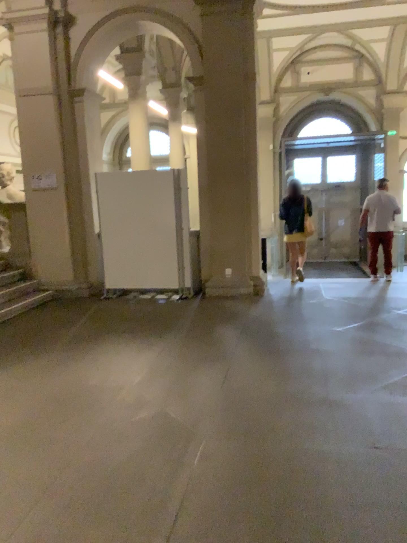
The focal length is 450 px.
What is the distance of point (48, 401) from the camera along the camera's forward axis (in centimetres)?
346

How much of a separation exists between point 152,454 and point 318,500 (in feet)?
3.23

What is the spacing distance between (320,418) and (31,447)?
1.86 meters

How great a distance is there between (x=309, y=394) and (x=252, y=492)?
48.1 inches

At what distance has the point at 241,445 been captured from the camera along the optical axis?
2.73 m

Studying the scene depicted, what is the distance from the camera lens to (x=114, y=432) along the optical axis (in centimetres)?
295

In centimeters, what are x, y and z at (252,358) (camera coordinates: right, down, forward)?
(44, 82, 420)

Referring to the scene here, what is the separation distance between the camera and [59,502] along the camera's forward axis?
2.28m

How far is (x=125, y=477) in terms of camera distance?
8.11ft

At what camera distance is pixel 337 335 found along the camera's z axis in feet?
15.5

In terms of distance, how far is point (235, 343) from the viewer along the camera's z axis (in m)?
4.65

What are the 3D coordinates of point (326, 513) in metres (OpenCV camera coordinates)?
(0.58, 1.15, 2.13)

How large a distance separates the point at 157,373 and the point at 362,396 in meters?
1.69

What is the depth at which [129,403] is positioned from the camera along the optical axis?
3371 millimetres

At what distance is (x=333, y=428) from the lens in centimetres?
288

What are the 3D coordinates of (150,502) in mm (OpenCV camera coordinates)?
(-269, 1161, 2258)
